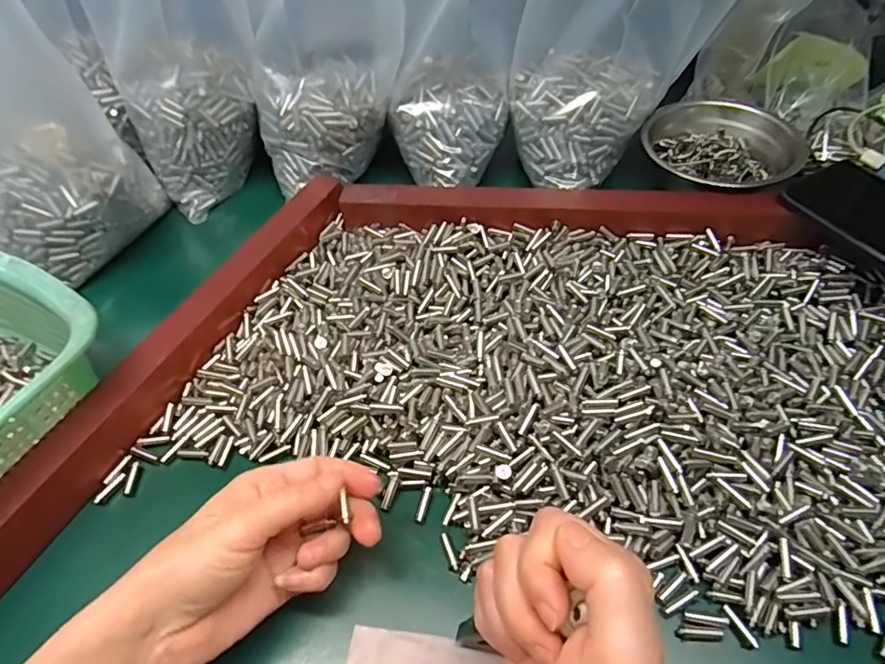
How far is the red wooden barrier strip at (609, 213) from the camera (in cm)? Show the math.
Edges: (338, 204), (805, 222)
Real size ≈ 38.7 cm
Size in pixels = √((805 − 338)² + (222 − 204)²) = 467 px
Focal length ≈ 540 px
Depth = focal length × real size ÷ size in pixels = 540 × 38.7 ÷ 467 = 44.7 cm
